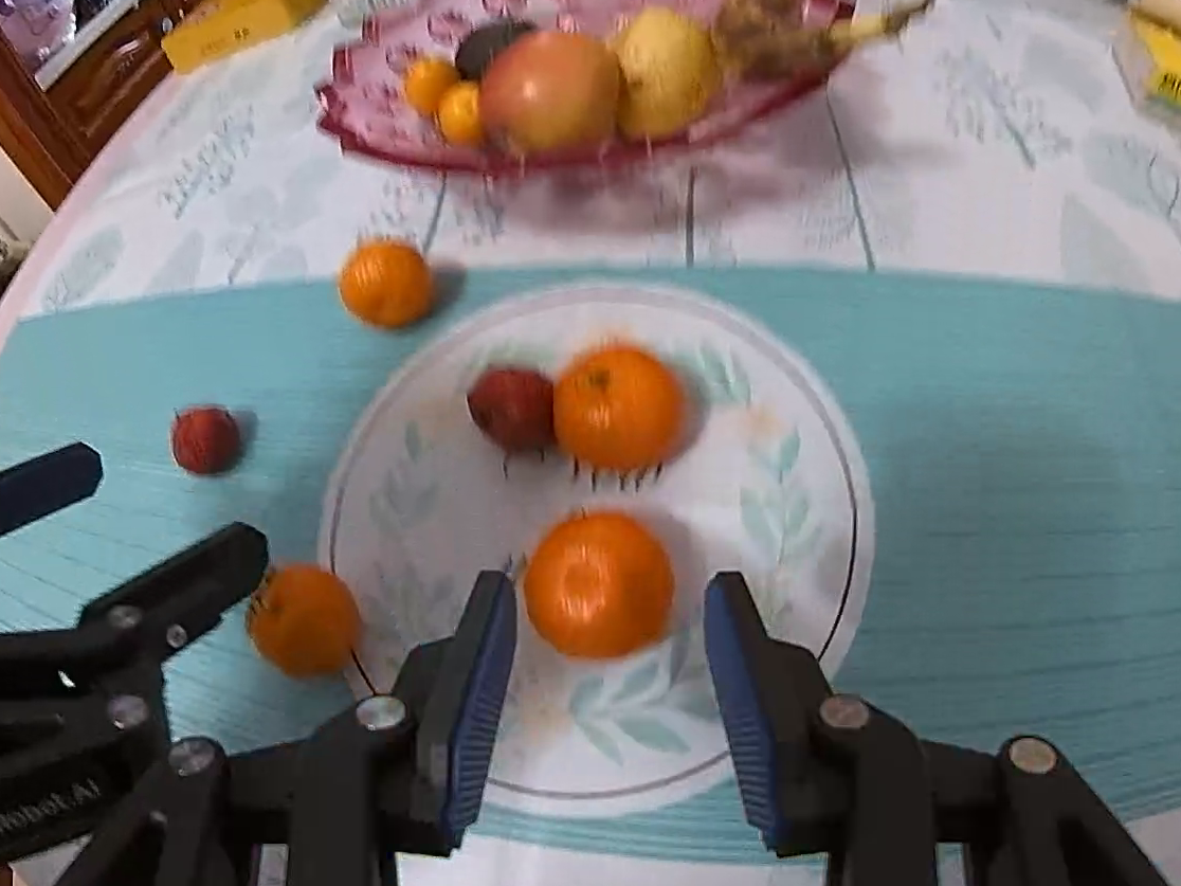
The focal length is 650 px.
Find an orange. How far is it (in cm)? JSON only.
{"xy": [597, 582], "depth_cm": 17.7}
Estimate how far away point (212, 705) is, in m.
0.204
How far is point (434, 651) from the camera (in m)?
0.096
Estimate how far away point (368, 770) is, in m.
0.068
